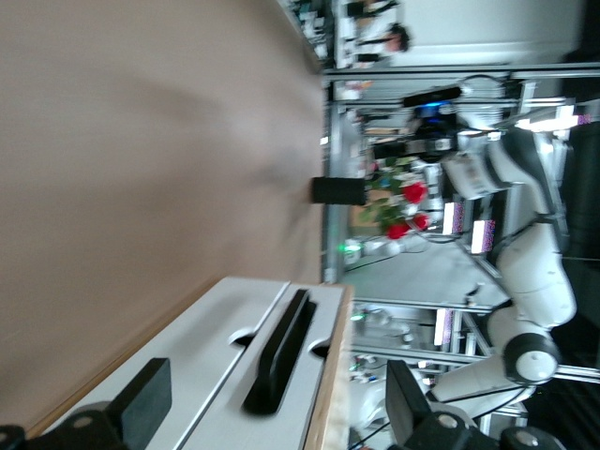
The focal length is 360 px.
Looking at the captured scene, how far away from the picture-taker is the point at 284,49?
878 millimetres

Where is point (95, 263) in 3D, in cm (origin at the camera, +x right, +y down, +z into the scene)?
(-18.1, 3.0, 31.4)

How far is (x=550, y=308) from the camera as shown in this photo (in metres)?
0.717

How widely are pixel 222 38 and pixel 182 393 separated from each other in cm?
48.2

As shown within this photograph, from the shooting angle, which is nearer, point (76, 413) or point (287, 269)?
point (76, 413)

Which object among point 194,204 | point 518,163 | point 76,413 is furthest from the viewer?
point 518,163

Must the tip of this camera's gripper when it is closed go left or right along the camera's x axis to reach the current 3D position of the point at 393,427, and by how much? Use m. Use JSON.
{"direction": "right", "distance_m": 0.045}

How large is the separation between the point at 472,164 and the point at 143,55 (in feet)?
1.704

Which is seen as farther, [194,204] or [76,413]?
[194,204]

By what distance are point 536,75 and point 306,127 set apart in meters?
0.878

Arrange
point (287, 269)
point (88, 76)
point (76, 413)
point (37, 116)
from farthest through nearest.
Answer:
point (287, 269) → point (88, 76) → point (37, 116) → point (76, 413)

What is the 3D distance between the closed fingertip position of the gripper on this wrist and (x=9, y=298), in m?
0.200

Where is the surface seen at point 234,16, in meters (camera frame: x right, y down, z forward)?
(-0.109, -0.342, 0.579)

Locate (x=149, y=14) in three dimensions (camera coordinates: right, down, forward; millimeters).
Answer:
(-157, -220, 368)

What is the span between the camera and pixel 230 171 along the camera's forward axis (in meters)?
0.592

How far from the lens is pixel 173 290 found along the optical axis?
0.440 metres

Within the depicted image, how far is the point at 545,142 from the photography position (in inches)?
23.28

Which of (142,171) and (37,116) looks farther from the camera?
(142,171)

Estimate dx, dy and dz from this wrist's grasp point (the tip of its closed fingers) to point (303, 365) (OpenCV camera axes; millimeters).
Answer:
(11, 63, 169)

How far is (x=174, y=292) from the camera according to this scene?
443 millimetres

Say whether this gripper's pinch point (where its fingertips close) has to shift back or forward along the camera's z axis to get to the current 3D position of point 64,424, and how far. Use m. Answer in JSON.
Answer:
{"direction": "back", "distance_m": 0.061}

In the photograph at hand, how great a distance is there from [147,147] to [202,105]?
5.56 inches

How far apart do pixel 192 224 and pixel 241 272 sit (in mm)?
204

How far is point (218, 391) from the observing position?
306 mm

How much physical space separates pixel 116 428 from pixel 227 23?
1.917 ft

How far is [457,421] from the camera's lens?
0.103m

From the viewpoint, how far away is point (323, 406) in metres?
0.281
